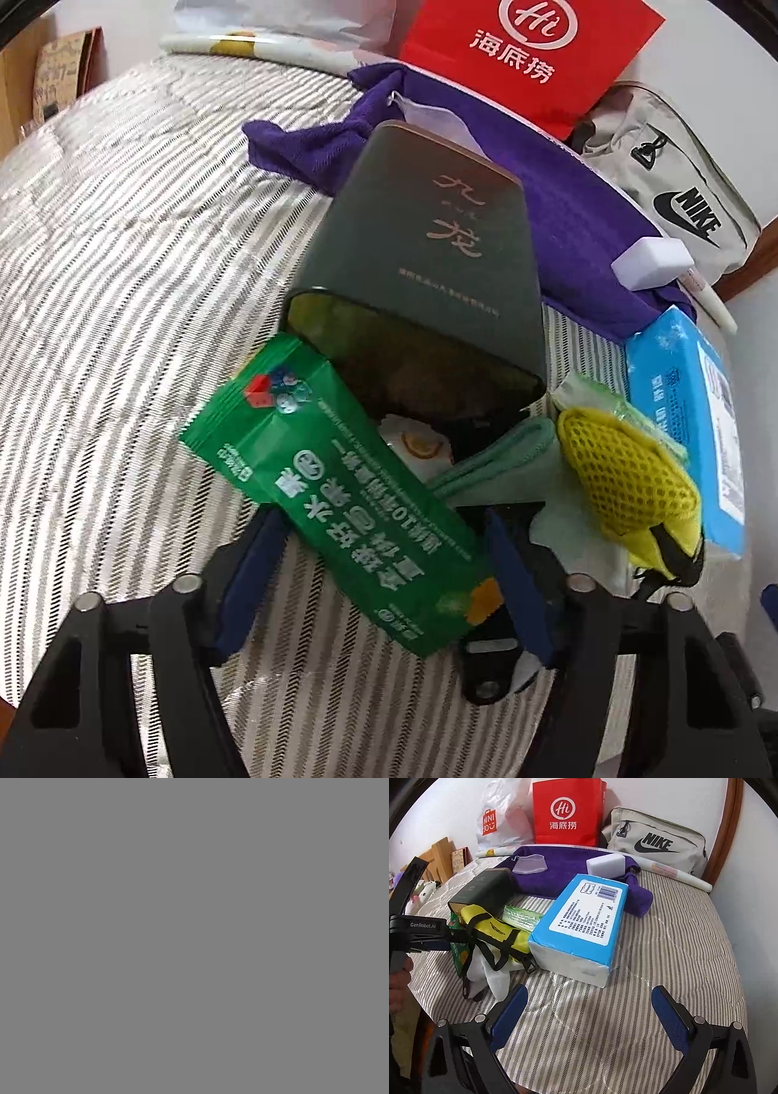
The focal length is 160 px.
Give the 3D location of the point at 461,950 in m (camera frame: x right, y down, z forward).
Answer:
(-0.182, 0.018, 0.177)

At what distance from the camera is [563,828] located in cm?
43.9

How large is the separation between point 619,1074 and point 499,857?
67.0cm

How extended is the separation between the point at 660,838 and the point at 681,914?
0.854 feet

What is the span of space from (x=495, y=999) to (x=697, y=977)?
0.983 feet

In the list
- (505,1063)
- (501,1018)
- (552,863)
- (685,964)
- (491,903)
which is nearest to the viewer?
(501,1018)

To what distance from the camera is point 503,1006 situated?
0.250 feet

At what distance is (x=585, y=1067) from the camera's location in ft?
0.403

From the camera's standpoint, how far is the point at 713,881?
1.532 feet

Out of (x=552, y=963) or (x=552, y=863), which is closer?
(x=552, y=963)

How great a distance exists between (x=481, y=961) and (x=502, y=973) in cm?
3.0

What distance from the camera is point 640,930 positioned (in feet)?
0.820

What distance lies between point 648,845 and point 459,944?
0.518 m

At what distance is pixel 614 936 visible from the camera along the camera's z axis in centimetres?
16.2

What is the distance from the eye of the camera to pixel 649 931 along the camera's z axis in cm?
25.0

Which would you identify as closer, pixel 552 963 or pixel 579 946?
pixel 579 946

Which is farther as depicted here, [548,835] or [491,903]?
[548,835]

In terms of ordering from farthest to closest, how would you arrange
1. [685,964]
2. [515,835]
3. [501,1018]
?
[515,835] > [685,964] > [501,1018]

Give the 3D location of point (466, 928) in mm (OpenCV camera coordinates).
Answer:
(-127, -10, 135)

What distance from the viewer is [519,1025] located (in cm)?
14.8

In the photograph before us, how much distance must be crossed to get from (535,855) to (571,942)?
38.6 centimetres

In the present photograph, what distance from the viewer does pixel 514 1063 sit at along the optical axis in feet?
0.386

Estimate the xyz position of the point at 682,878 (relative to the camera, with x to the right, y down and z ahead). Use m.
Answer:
(0.302, -0.180, 0.387)
